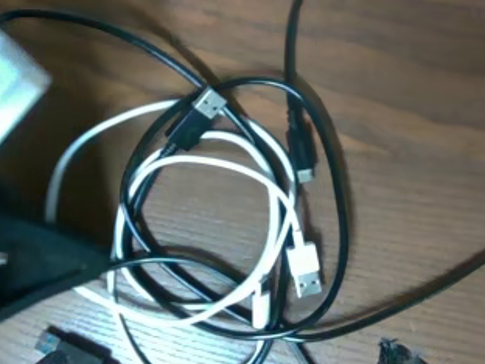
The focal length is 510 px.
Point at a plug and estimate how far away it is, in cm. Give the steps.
Position in the image: (303, 257)
Opposite edges: (300, 245), (310, 294)
Span in the image = √((310 − 300)² + (294 − 245)²) = 50 px
True span ≈ 2.5 cm
Depth = focal length × true span ÷ span in the image = 510 × 2.5 ÷ 50 = 25.5 cm
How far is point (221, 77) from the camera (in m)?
0.26
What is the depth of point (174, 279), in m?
0.27
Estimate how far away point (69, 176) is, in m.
0.28
